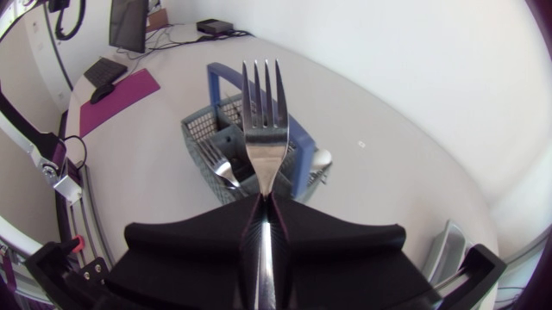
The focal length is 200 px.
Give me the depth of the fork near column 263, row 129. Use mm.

approx. 111 millimetres

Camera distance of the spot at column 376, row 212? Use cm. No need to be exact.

approx. 35 centimetres

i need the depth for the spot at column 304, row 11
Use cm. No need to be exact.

approx. 64 centimetres

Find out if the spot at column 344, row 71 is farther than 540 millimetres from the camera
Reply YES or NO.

YES

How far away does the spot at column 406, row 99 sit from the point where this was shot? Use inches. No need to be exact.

approx. 21 inches

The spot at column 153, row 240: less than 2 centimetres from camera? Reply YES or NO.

NO

